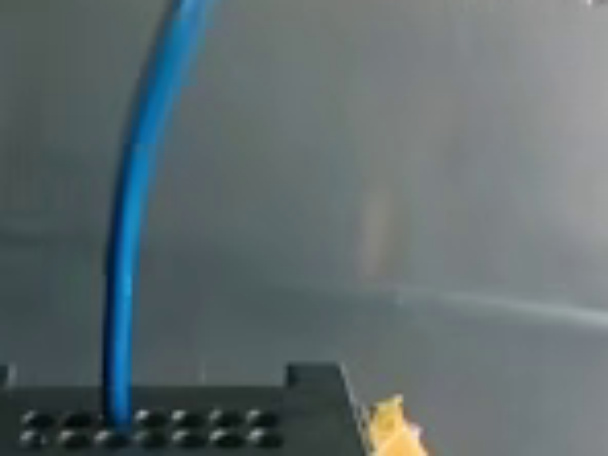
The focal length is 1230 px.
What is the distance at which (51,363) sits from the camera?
283 millimetres

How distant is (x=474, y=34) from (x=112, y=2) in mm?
78

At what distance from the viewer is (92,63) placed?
0.273m

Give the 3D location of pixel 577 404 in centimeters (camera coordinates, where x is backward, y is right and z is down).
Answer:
(-28.1, 5.9, 3.9)

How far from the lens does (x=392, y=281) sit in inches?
10.96

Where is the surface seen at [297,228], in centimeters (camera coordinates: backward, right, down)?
(-27.7, -0.1, 0.0)

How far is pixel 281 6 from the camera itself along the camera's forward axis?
0.271 meters

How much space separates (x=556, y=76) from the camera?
0.272m

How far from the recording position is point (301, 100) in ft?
0.898

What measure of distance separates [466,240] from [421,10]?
5.0 cm

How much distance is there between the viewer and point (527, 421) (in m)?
0.282

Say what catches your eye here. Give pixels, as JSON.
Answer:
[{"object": "blue cable", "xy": [158, 100]}]

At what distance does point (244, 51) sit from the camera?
27.2 cm

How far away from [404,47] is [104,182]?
0.235 feet
